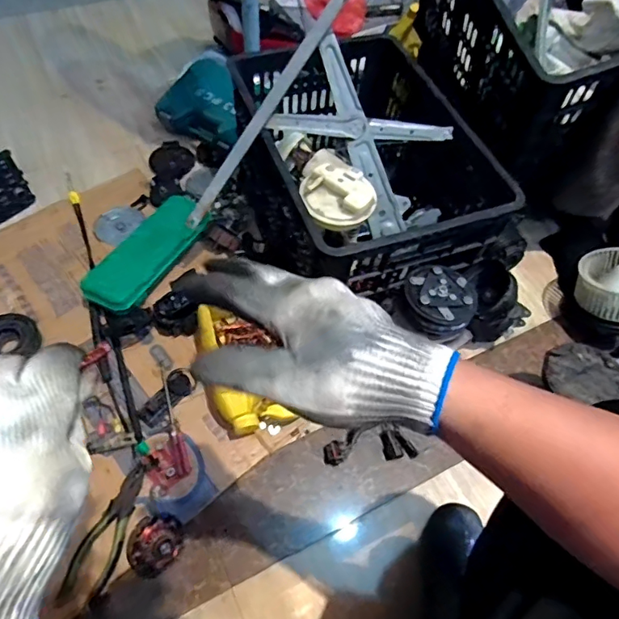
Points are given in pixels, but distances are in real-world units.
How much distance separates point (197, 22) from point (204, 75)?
394 mm

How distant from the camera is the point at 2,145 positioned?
1153 mm

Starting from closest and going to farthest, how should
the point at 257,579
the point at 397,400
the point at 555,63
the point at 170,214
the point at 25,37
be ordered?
the point at 397,400
the point at 257,579
the point at 555,63
the point at 170,214
the point at 25,37

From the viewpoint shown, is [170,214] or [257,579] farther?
[170,214]

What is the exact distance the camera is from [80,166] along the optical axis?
112.8 centimetres

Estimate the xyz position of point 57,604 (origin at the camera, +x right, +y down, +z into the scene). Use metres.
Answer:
(-0.336, 0.395, 0.655)

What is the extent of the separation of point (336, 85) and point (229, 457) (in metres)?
0.613

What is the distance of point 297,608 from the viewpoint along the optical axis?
68.4 cm

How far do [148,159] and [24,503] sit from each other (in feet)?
3.409

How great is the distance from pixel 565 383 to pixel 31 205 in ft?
3.531

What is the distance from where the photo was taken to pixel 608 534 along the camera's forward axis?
260 mm

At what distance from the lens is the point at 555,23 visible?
0.869 metres

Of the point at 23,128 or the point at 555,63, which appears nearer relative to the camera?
the point at 555,63

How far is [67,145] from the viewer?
3.831 ft

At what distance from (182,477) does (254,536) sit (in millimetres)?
140

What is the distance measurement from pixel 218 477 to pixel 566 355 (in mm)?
587

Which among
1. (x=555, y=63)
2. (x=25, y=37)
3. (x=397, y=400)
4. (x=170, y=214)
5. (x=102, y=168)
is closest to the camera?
(x=397, y=400)

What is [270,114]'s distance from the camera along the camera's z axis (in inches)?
30.45

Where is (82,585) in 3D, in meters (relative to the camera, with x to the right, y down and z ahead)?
(-0.305, 0.372, 0.661)

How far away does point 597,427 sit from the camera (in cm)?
26.6

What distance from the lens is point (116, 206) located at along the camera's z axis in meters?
1.040

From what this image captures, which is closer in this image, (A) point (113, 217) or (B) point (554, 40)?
(B) point (554, 40)

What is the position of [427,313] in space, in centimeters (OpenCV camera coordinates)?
(17.6, 0.7, 73.0)
